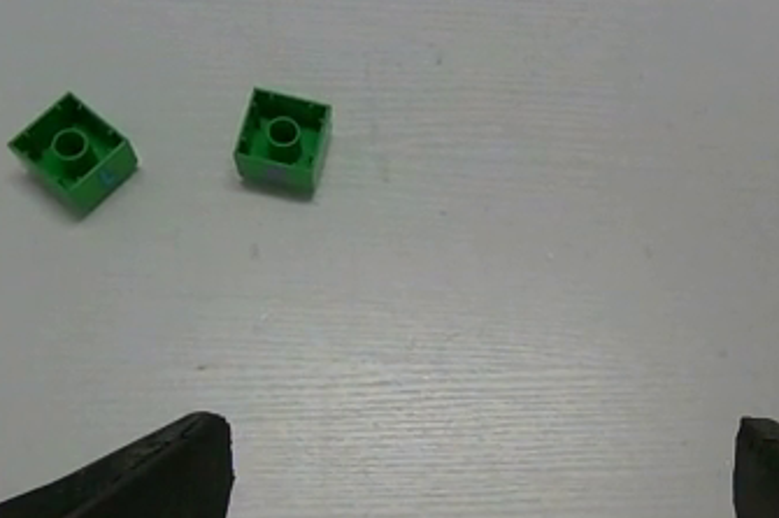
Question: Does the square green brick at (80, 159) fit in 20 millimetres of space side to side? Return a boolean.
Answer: false

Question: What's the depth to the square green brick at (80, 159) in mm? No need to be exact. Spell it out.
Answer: three hundred forty-nine millimetres

